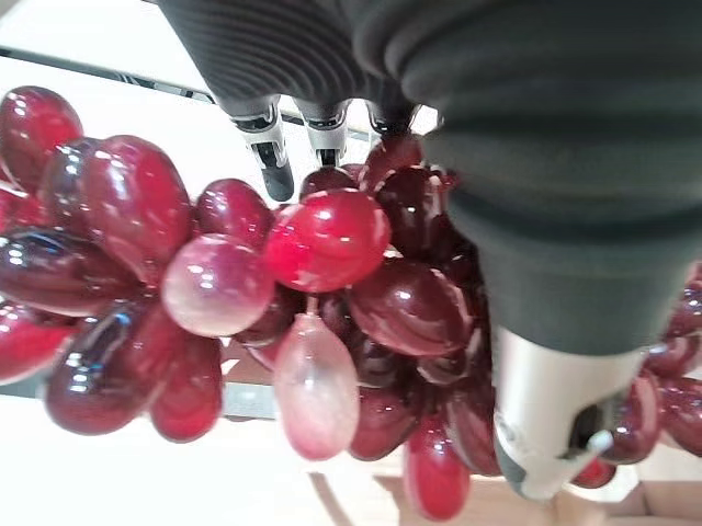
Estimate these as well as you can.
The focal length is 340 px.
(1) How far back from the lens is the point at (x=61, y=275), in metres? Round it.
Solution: 0.09
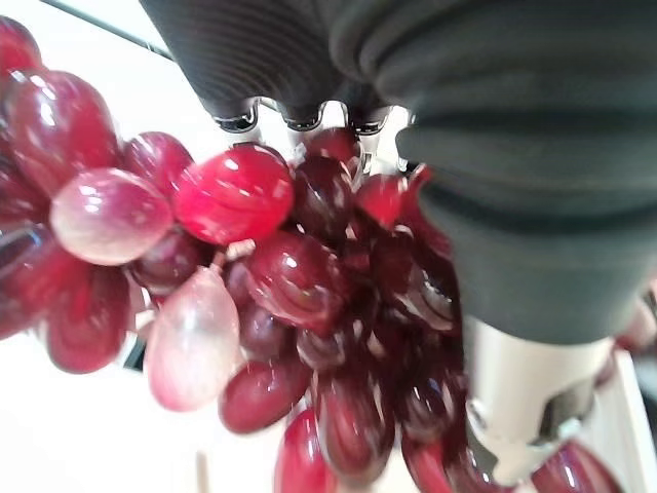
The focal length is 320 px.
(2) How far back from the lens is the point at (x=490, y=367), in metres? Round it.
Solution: 0.07
